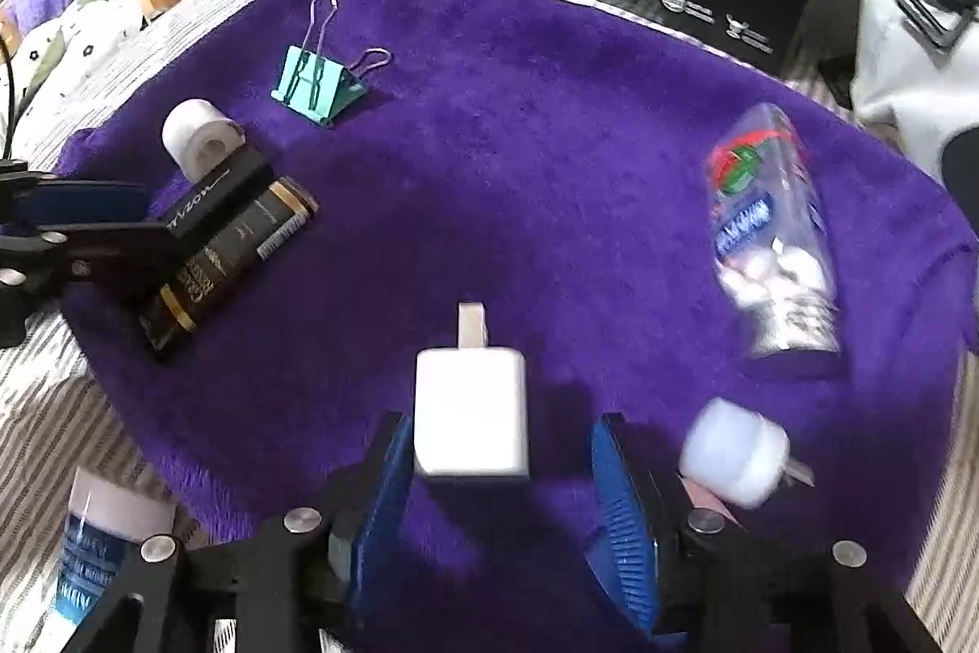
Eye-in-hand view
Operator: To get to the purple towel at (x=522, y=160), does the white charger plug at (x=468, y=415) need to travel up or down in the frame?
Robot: Up
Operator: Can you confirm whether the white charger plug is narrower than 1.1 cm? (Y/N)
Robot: N
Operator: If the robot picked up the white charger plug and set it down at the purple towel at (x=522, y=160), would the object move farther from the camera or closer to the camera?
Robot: Farther
